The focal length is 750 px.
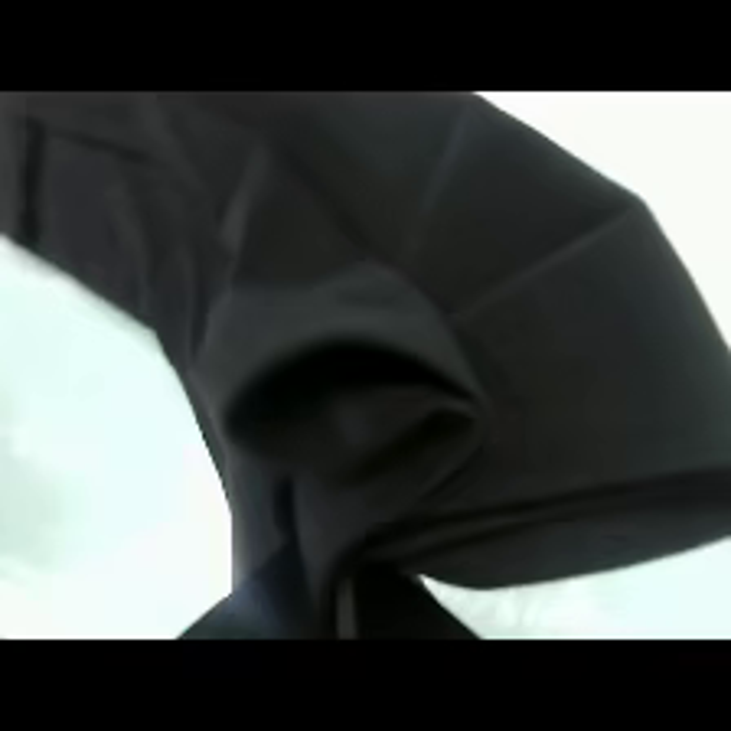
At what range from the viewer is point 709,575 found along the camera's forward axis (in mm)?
306

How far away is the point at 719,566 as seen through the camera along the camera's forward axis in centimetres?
30.4

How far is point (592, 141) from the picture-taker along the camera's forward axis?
28.7cm

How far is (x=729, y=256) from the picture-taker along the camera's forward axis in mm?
273

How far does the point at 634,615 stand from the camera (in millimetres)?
327

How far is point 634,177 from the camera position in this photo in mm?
283

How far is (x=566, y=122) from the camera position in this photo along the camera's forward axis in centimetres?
29.1

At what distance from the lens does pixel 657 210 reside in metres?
0.281
